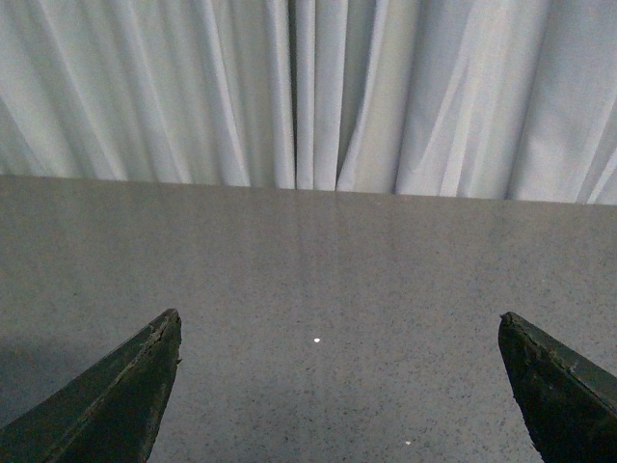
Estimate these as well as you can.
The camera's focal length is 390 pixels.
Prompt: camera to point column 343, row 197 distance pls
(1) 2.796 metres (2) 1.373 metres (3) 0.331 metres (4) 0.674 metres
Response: 4

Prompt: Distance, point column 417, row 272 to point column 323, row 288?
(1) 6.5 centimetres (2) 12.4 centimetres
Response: 2

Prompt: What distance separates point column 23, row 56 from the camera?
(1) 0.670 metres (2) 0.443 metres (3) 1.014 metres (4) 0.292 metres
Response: 1

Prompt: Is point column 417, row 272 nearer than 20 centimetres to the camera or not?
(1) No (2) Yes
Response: 1

